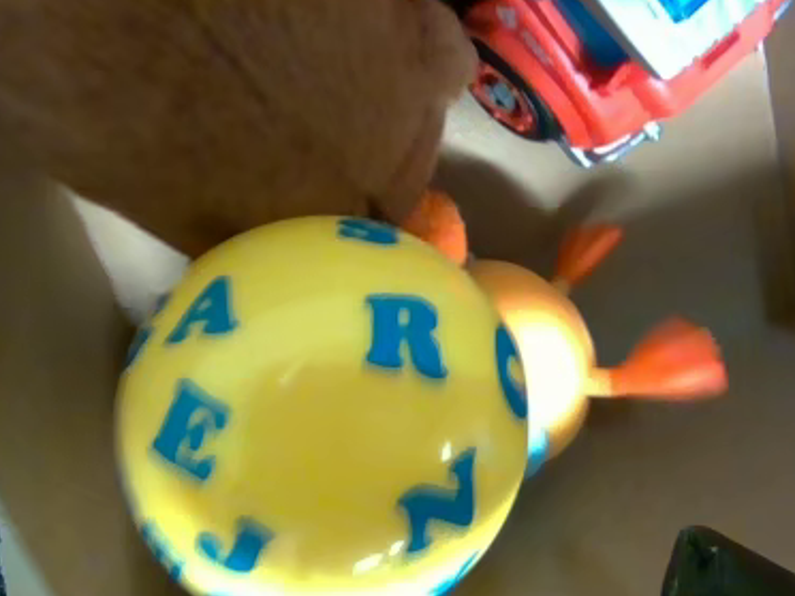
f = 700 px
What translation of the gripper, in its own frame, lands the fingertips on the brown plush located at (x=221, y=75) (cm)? 1 cm to the left, 6 cm up and 3 cm forward
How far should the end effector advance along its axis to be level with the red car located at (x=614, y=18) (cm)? about 6 cm
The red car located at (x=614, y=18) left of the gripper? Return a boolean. false
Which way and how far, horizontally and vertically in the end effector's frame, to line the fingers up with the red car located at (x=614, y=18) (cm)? 5 cm to the right and 7 cm up
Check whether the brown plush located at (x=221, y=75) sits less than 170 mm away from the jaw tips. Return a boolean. true
